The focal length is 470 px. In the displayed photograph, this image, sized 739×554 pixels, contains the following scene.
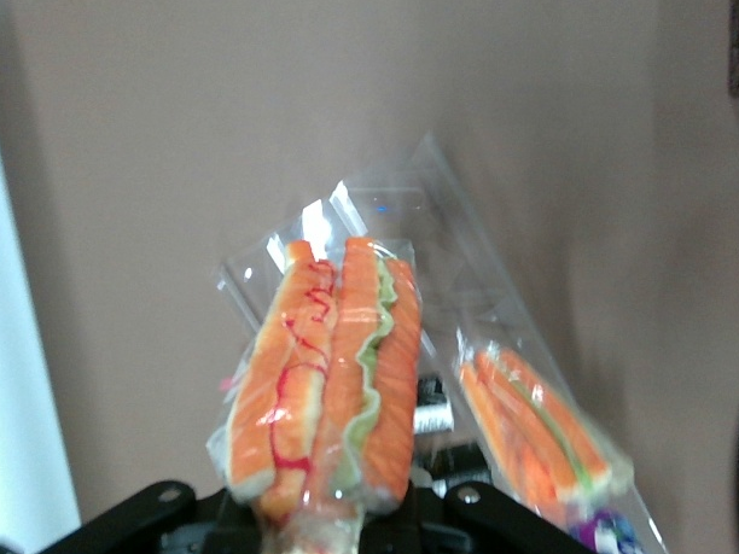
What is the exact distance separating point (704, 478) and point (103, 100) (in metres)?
0.762

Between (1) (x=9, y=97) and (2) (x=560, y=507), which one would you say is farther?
(1) (x=9, y=97)

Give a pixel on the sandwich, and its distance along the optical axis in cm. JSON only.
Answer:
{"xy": [325, 379], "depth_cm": 11.5}

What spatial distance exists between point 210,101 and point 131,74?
0.283 feet

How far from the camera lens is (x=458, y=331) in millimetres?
494

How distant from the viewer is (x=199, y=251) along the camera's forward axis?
0.498 m

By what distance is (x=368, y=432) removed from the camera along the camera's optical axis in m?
0.105

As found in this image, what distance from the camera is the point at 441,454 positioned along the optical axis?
402 millimetres

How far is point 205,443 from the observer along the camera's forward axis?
1.758 ft

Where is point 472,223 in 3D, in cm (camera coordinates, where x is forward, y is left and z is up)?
(47.5, -10.5, 5.4)

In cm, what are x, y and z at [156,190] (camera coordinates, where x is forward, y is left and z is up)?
(49.0, 22.4, 9.1)

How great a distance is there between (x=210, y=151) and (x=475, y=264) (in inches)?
11.68

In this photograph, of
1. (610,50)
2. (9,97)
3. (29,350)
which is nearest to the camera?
(610,50)

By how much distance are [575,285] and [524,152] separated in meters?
0.146

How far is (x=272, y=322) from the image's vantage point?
13.1 centimetres

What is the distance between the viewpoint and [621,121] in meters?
0.450

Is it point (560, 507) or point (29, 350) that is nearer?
point (560, 507)

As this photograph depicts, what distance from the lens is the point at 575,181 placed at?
0.462 metres
